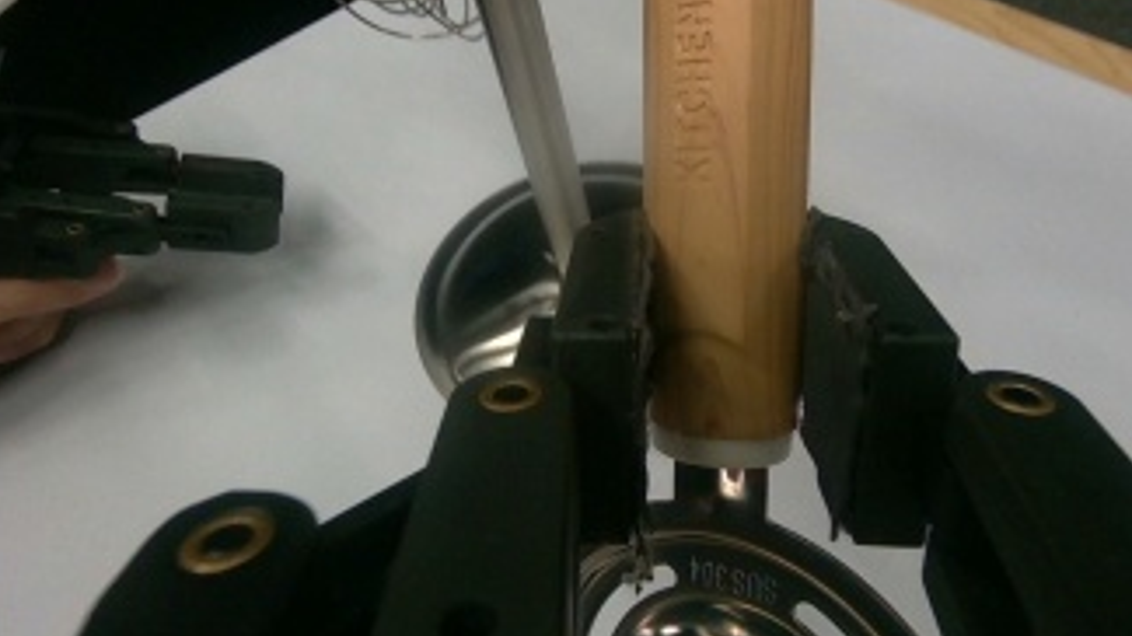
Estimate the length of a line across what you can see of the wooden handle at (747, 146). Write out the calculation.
Real size ≈ 2.0 cm
Edge pixels: (648, 145), (805, 147)
Apparent size = √((805 - 648)² + (147 - 145)²) = 157 px
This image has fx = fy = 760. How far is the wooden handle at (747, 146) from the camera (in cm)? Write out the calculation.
Depth = focal length × real size / apparent size = 760 × 2.0 / 157 = 9.7 cm
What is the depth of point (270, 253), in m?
0.36
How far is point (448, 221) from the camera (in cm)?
36.5
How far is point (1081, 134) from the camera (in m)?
0.36
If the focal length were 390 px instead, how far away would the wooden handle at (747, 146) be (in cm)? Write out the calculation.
Depth = focal length × real size / apparent size = 390 × 2.0 / 157 = 5.0 cm
